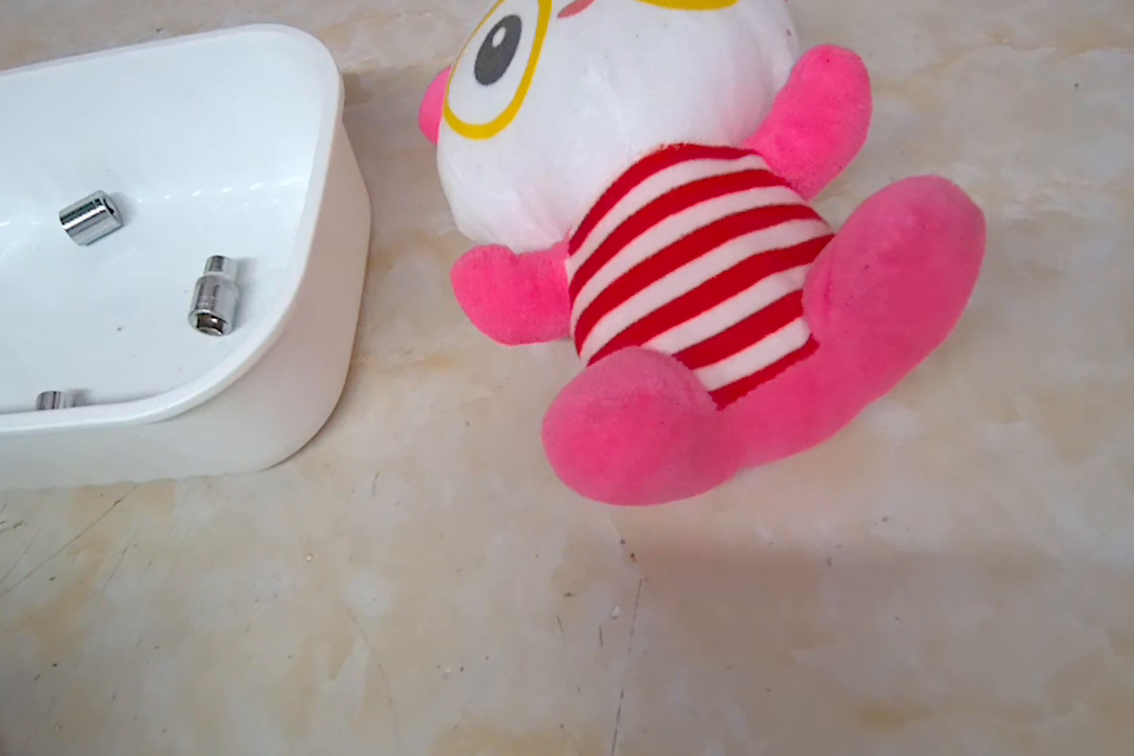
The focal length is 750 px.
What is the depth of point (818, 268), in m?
0.189
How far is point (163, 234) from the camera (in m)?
0.345
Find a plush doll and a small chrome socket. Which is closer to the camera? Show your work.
Plush doll: pixel (641, 129), depth: about 20.9 cm
Small chrome socket: pixel (210, 315), depth: about 30.6 cm
Comparison: 20.9 < 30.6
Closer: plush doll
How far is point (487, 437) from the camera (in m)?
0.267
